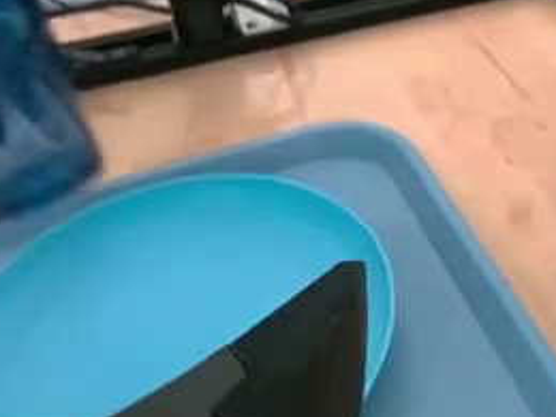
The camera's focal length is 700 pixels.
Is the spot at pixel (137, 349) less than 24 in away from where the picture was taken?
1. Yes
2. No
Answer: 1
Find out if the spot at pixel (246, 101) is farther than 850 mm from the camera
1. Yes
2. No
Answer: 2
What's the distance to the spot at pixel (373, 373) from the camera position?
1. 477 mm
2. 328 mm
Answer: 2
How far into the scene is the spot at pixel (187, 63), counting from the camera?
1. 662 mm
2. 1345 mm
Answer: 1
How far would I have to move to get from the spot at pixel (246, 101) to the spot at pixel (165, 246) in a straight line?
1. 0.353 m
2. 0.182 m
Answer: 2
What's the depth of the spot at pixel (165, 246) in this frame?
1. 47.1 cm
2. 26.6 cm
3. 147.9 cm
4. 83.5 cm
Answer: 1
